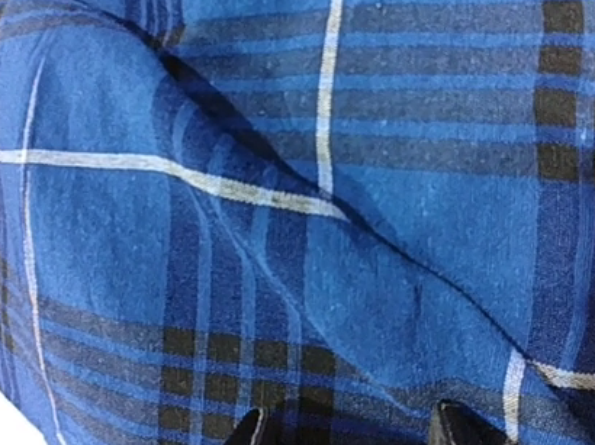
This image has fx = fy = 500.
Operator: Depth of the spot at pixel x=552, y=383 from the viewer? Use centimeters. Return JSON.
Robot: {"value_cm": 7.5}
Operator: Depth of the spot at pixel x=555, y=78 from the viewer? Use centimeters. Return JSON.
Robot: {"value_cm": 7.1}
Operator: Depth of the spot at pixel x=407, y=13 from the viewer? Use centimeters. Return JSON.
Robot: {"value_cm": 8.2}
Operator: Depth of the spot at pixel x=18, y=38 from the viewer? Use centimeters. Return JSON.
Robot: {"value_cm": 13.9}
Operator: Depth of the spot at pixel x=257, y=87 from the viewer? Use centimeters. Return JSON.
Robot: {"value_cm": 10.4}
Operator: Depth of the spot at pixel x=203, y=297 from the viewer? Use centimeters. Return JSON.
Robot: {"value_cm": 11.3}
